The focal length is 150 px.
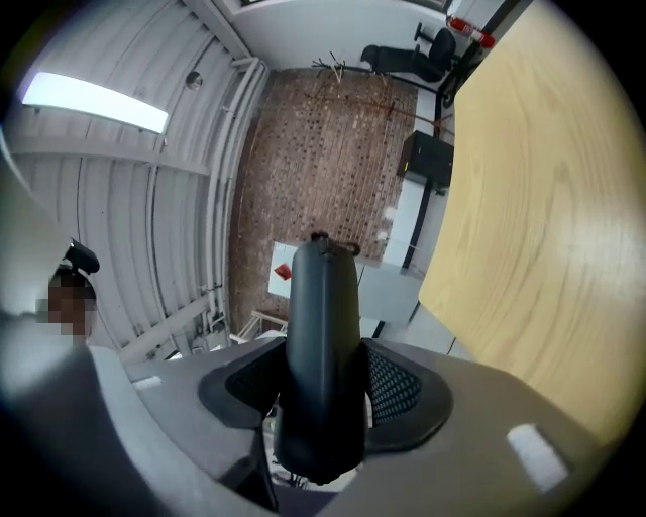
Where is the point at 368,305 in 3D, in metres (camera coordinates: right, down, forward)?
(0.429, 0.414, 1.391)

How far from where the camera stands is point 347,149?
5.140ft

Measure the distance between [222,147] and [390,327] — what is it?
3.018 metres

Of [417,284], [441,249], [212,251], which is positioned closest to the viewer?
[441,249]

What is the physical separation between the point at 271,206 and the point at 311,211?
1.767ft

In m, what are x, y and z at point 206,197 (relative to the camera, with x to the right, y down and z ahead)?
(-1.625, -0.895, 1.724)

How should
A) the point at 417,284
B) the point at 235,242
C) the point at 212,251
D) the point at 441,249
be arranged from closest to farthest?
the point at 441,249 < the point at 417,284 < the point at 212,251 < the point at 235,242

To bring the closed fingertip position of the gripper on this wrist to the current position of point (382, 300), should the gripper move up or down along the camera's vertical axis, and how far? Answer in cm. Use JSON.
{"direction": "down", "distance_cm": 31.0}

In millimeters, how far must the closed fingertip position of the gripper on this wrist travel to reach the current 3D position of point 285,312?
2314

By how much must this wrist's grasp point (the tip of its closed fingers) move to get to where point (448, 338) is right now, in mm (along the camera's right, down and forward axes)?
(925, 512, 761)

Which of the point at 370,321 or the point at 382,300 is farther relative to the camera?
the point at 370,321

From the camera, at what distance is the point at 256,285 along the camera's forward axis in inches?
85.21

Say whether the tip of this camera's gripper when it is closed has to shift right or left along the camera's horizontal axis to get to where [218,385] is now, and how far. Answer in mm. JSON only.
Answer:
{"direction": "left", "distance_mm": 40}

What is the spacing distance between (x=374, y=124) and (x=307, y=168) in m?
1.004

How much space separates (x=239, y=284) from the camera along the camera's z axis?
2.204 m

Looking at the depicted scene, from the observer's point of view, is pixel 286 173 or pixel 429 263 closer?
pixel 429 263

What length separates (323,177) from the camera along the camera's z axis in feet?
5.538

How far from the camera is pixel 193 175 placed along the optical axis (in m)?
1.398

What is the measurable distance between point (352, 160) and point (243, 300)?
2.541 metres

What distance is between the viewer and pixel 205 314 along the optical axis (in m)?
1.946

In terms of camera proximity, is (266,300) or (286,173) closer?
(286,173)

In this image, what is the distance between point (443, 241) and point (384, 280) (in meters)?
1.101

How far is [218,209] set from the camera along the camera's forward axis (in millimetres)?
1645

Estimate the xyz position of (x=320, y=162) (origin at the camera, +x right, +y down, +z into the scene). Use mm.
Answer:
(-38, -1197, 1643)

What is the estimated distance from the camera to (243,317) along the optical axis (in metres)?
2.367

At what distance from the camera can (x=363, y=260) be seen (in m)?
1.549

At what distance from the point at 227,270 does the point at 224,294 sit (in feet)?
1.244
